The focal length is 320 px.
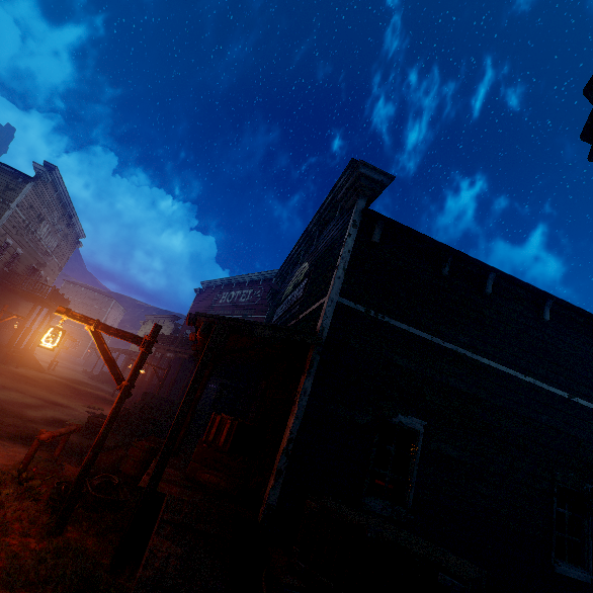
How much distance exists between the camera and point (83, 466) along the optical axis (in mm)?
4992

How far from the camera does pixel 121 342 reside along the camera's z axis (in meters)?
73.5

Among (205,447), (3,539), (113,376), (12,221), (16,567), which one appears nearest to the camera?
(16,567)

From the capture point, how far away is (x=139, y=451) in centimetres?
746

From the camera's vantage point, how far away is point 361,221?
7.20m

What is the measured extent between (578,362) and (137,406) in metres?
16.1

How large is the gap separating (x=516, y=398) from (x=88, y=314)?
56.8 metres

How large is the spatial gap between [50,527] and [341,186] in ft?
27.5

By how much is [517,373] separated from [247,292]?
877 inches

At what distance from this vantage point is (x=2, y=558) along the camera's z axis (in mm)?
3832

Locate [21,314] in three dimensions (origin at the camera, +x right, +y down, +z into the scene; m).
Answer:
(-24.23, 1.53, 27.72)

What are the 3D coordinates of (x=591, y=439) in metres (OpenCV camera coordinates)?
(6.43, 3.12, 7.32)

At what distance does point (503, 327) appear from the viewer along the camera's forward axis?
7.50 meters

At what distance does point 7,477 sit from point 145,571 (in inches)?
158

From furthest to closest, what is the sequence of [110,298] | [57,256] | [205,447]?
[110,298], [57,256], [205,447]

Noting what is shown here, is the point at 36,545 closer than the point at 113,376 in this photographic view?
Yes

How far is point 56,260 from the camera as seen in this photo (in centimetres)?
2937

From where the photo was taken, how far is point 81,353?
158ft

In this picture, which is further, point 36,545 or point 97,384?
point 97,384

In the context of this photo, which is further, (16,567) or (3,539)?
(3,539)

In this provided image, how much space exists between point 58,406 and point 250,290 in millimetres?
15904

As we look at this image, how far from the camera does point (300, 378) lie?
20.4 feet

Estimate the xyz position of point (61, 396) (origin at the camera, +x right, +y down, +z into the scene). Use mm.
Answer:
(-12315, 5186, 16542)
